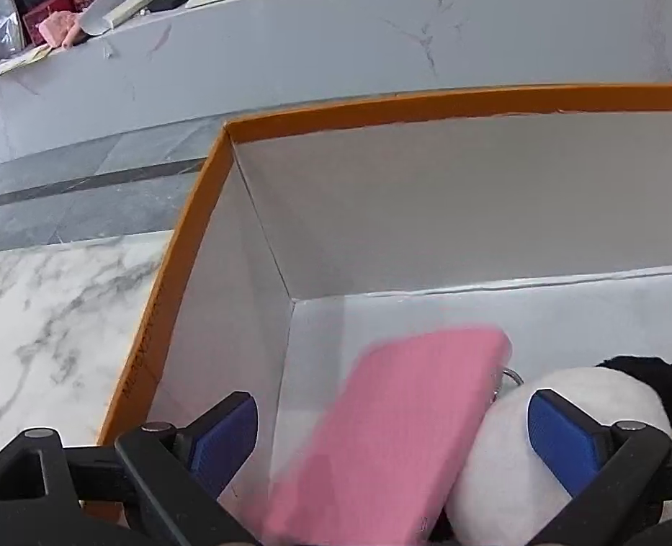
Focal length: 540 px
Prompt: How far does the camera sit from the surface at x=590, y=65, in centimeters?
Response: Depth: 111.3 centimeters.

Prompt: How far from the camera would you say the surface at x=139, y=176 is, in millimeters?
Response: That's 1268 millimeters.

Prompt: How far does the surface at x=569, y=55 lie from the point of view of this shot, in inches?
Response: Estimated at 43.6 inches.

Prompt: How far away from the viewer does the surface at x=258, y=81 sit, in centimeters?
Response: I'd estimate 127.6 centimeters.

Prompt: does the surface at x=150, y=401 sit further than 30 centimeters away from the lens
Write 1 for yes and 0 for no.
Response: 0

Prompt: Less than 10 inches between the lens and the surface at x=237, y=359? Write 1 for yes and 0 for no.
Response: 1

